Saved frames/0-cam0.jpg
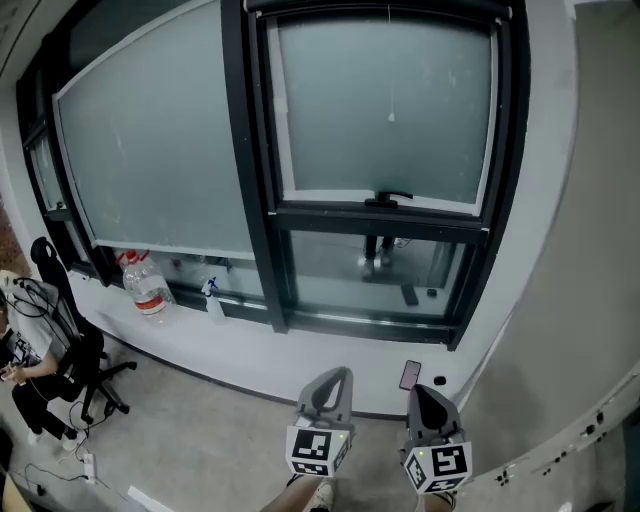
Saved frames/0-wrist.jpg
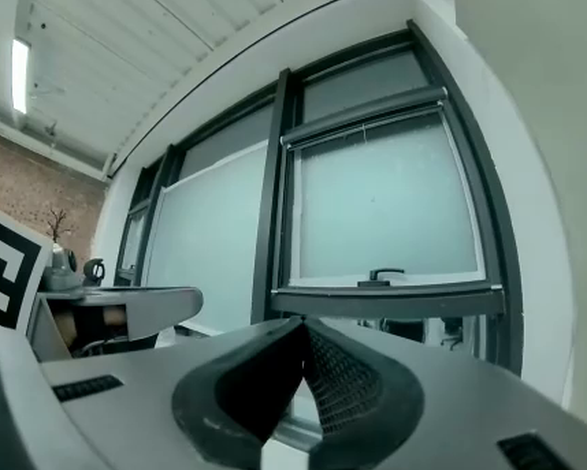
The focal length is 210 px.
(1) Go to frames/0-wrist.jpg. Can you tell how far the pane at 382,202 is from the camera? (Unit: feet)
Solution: Roughly 2.5 feet
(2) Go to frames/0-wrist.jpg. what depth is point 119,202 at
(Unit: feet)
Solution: Roughly 7.4 feet
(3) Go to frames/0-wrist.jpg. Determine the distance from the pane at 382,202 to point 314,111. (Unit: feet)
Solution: Roughly 2.8 feet
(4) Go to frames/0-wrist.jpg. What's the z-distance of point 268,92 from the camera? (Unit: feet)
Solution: Roughly 4.5 feet
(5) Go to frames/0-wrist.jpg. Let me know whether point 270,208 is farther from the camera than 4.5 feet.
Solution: No
